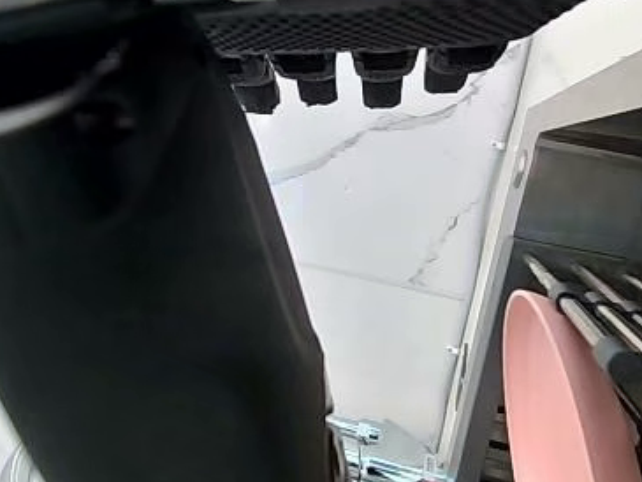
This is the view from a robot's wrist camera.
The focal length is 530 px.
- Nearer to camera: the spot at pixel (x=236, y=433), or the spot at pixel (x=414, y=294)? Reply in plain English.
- Going with the spot at pixel (x=236, y=433).
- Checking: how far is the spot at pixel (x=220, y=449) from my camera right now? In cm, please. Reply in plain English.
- It's about 6.3 cm away.
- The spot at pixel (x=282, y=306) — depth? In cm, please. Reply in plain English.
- The spot at pixel (x=282, y=306) sits about 6.9 cm away.
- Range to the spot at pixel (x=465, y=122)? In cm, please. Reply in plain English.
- Depth: 48.7 cm.
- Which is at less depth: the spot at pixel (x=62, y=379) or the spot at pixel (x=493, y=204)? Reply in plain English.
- Looks like the spot at pixel (x=62, y=379).
